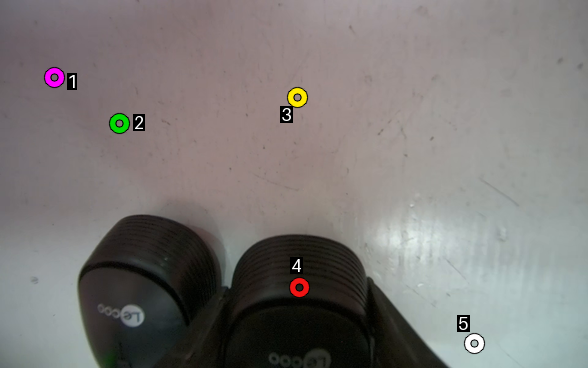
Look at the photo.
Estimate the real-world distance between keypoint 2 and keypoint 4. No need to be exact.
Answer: 5 inches
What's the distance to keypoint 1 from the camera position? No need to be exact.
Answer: 4 inches
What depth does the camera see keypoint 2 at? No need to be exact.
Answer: 4 inches
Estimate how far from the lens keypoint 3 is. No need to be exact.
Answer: 4 inches
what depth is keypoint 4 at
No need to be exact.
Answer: 3 inches
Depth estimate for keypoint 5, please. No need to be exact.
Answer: 4 inches
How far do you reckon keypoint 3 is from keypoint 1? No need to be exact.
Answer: 5 inches
